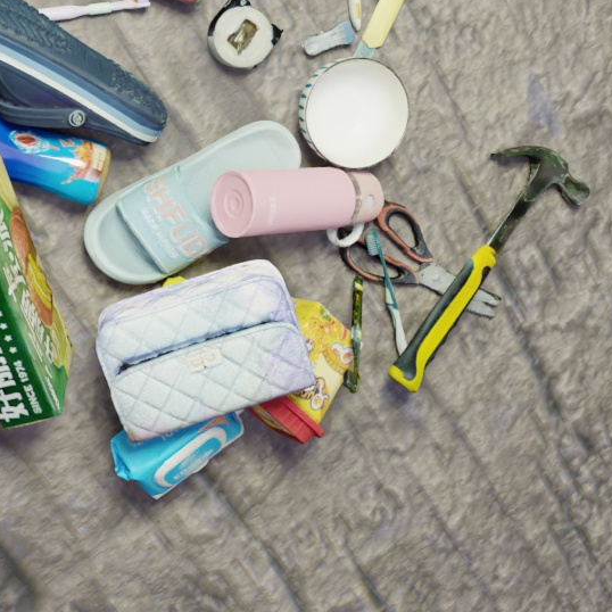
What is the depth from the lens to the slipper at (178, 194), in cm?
106.6
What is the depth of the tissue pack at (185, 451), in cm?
108.3
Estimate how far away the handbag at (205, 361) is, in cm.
99.5
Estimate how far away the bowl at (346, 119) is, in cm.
110.3
